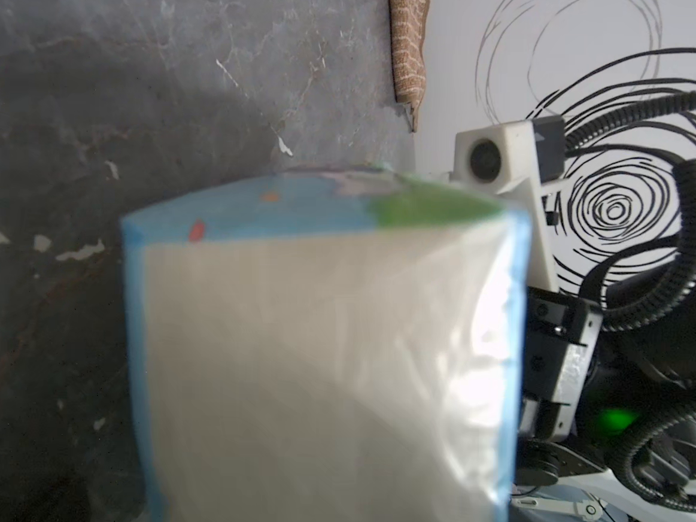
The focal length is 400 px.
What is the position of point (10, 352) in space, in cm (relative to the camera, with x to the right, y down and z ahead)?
(-7.1, 1.8, 7.3)

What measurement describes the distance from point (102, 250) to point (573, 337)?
0.201 meters

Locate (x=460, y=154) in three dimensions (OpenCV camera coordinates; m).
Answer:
(0.059, -0.055, 0.239)

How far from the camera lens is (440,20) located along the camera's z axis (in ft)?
1.900

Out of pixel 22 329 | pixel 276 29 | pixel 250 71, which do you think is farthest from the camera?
pixel 276 29

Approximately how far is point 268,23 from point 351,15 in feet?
0.488

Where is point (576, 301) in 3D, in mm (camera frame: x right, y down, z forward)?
(102, 18, 210)

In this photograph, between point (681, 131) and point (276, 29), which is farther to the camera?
point (681, 131)

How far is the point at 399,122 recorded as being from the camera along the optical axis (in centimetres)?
48.2

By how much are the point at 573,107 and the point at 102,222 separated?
0.608 metres

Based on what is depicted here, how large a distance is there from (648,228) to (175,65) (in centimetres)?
63.6

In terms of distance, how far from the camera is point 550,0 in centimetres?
54.6

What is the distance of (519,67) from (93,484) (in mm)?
626

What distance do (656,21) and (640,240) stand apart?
0.241 metres

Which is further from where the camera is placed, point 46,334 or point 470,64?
point 470,64

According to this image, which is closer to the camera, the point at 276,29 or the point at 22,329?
the point at 22,329

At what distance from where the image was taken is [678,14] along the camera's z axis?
524 millimetres

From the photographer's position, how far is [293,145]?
20.9 centimetres

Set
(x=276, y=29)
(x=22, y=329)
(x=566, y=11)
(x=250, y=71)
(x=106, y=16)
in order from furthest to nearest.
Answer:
(x=566, y=11), (x=276, y=29), (x=250, y=71), (x=106, y=16), (x=22, y=329)

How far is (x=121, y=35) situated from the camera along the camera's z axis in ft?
0.335

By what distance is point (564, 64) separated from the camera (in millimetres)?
561

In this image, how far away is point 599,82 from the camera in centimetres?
55.8

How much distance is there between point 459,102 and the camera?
23.65 inches
